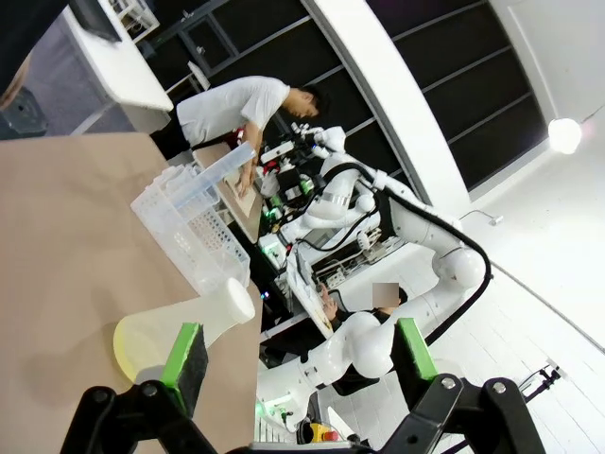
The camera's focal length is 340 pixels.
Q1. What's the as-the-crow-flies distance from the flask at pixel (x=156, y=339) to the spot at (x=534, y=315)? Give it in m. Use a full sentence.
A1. The distance from the flask at pixel (x=156, y=339) to the spot at (x=534, y=315) is 3.13 m.

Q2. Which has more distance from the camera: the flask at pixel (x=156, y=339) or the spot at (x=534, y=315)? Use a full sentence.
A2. Checking the spot at (x=534, y=315) against the flask at pixel (x=156, y=339), the farther from the camera turns out to be the spot at (x=534, y=315).

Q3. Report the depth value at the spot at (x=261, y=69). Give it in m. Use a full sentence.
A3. Looking through the camera, the spot at (x=261, y=69) is about 4.17 m away.

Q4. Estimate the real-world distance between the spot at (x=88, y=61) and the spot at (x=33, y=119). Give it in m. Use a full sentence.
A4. The Euclidean distance from the spot at (x=88, y=61) to the spot at (x=33, y=119) measures 0.53 m.

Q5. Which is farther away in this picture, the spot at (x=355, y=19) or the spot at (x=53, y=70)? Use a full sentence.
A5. From the camera's viewpoint, the farther of the spot at (x=355, y=19) and the spot at (x=53, y=70) is the spot at (x=355, y=19).

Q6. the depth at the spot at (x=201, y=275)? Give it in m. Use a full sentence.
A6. In camera coordinates, the spot at (x=201, y=275) has a depth of 0.63 m.

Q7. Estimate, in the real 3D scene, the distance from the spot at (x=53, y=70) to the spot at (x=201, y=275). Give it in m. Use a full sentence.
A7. The spot at (x=53, y=70) and the spot at (x=201, y=275) are 2.39 m apart.

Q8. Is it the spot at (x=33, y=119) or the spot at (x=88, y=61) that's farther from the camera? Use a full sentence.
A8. Between the spot at (x=33, y=119) and the spot at (x=88, y=61), the object deeper in the scene is the spot at (x=33, y=119).

